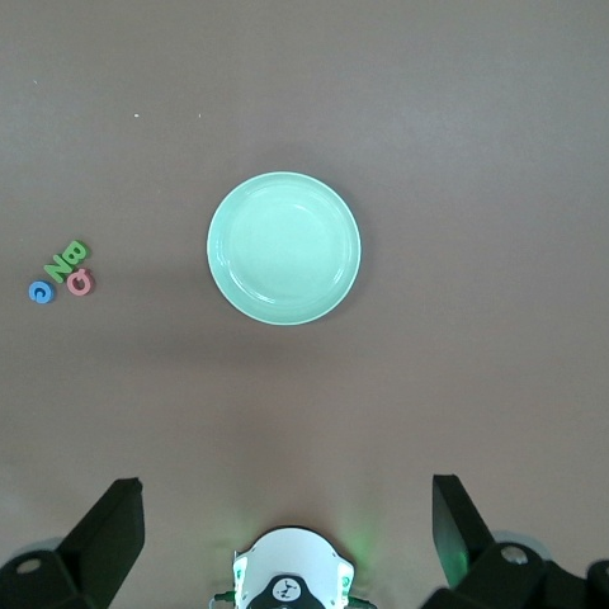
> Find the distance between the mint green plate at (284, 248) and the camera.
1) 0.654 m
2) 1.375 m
1) 0.654 m
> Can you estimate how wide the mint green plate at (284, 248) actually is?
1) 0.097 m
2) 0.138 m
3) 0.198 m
3) 0.198 m
